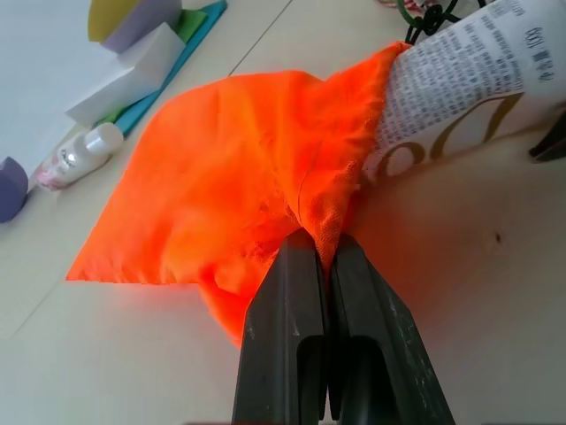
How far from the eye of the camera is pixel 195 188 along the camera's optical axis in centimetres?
16.6

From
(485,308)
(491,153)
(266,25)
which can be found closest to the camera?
(485,308)

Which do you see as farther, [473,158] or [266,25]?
[266,25]

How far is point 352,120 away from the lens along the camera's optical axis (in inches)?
4.50

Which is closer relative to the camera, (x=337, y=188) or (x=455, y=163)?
(x=337, y=188)

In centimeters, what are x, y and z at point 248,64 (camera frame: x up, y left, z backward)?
(12.1, 2.7, -28.0)

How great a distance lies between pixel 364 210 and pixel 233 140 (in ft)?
0.223

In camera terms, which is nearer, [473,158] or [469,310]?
[469,310]

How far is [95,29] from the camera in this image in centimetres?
43.0

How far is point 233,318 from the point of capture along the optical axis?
129mm

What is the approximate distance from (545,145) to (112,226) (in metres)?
0.209

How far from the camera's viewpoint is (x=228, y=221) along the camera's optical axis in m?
0.138

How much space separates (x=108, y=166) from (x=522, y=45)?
1.193 feet

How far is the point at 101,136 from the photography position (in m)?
0.345

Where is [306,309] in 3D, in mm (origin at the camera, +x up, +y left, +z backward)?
(-18, -4, -65)

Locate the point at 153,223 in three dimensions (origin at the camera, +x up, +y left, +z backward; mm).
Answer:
(-5, 67, -182)

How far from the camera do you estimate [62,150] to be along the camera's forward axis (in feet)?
1.204

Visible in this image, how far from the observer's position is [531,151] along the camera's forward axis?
111 millimetres

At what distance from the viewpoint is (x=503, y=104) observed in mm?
107

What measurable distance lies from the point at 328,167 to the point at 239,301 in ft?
0.195

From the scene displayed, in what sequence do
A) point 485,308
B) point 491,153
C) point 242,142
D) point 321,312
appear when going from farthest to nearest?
1. point 242,142
2. point 491,153
3. point 485,308
4. point 321,312

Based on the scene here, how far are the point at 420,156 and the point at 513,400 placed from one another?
77 millimetres

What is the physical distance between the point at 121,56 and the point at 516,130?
0.452 m
